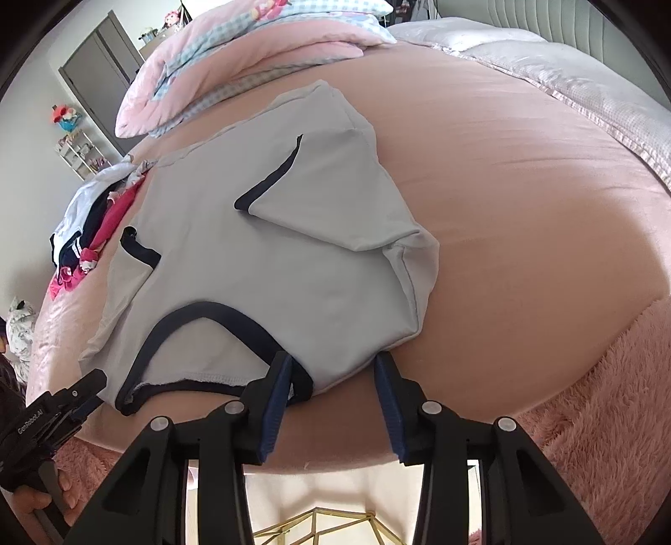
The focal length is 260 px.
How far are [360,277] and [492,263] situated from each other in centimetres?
7.6

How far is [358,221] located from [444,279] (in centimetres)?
6.1

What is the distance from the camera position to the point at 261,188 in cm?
19.0

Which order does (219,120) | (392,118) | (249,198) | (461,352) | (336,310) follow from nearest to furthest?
(461,352) < (336,310) < (249,198) < (392,118) < (219,120)

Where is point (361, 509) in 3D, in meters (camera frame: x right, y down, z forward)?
(0.054, 0.449, 0.392)

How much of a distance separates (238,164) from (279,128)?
7.9 cm

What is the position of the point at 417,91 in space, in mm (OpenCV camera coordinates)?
(115, -284, 271)

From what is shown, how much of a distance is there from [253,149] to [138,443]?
31.2cm

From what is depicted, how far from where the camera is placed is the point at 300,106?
305 millimetres

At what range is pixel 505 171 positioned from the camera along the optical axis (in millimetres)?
154

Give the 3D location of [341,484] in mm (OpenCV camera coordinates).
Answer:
(12, 404, 436)

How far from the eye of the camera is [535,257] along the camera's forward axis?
11.7 cm

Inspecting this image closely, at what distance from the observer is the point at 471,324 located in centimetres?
11.4

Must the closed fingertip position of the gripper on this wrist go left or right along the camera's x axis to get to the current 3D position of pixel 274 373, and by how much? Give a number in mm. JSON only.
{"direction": "left", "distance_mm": 24}

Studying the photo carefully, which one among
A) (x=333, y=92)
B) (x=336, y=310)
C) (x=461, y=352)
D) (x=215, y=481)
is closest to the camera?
(x=215, y=481)

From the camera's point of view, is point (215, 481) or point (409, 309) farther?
point (409, 309)

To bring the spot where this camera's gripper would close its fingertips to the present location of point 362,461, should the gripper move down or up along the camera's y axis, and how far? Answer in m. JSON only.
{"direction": "down", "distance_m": 0.044}

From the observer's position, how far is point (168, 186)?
31.4cm

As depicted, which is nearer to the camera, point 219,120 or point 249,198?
point 249,198

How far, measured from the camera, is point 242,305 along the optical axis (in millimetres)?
150

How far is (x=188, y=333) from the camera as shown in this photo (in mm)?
159

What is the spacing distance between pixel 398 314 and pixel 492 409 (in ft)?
0.213

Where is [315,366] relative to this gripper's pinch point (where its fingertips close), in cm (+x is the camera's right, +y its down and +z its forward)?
(-1.1, -0.1, -0.9)

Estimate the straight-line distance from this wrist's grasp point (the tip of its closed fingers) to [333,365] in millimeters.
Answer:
12

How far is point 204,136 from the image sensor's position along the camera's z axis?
423 mm

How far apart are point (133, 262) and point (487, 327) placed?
1.010 ft
